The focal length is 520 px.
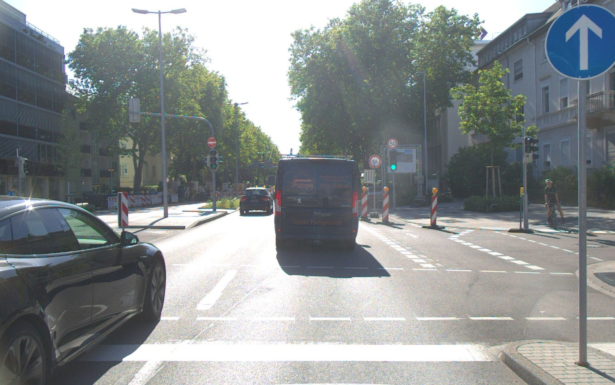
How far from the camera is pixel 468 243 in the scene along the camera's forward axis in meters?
15.0

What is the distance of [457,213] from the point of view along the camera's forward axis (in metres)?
26.6

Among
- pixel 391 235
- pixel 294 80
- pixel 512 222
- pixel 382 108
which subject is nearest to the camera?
pixel 391 235

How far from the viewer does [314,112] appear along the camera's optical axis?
49.5m

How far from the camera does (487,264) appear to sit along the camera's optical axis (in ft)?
36.2

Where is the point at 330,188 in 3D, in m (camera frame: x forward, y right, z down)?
(12.09, 0.53, -0.09)

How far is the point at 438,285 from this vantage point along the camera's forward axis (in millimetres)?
8491

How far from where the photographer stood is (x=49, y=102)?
186 ft

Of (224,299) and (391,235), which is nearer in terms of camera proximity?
(224,299)

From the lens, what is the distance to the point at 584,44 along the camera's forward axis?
14.1ft

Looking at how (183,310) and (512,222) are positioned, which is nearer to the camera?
(183,310)

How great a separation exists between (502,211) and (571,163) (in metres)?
10.4

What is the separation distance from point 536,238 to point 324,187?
7521 millimetres

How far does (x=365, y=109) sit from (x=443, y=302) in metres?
40.6

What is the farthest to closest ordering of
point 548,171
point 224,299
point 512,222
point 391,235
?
point 548,171, point 512,222, point 391,235, point 224,299

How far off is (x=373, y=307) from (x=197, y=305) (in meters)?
2.32

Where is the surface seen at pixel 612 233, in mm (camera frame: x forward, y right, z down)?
(16582, 9700, 1241)

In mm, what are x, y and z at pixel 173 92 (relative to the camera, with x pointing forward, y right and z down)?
(57212, -14602, -10329)

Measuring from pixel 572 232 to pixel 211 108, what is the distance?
2492 inches

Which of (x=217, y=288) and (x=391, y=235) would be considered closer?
(x=217, y=288)

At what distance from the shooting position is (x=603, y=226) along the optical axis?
18696 mm

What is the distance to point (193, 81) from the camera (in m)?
61.9

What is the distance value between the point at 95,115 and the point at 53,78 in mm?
5909
